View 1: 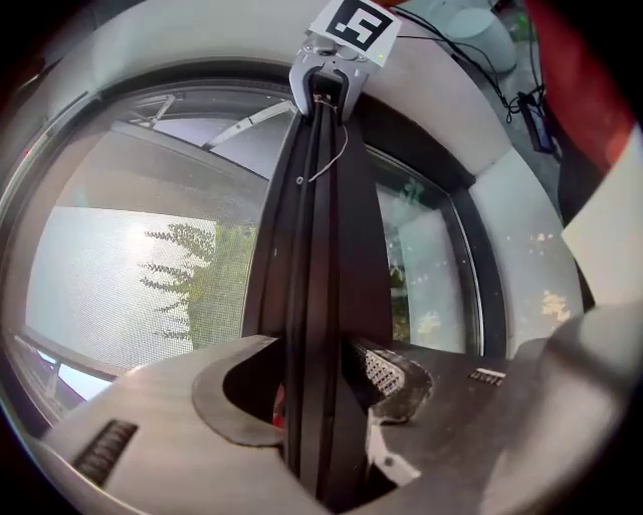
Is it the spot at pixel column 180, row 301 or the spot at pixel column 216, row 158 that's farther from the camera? The spot at pixel column 216, row 158
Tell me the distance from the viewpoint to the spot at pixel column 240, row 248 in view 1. 432mm
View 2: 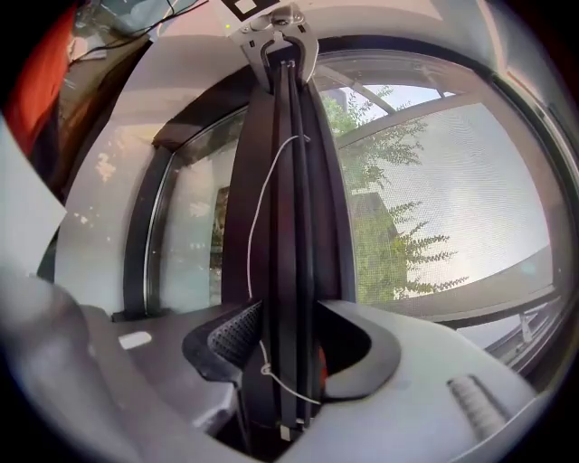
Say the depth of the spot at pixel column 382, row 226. 376mm
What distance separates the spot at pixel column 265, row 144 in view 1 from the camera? 435mm
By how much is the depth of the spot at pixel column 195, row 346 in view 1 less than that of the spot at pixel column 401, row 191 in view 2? 64mm
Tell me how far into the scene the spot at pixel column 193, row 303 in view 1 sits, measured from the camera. 311mm
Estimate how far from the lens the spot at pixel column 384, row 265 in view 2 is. 357mm
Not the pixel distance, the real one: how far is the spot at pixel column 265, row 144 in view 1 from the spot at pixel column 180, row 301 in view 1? 545mm
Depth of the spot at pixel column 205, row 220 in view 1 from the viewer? 378mm
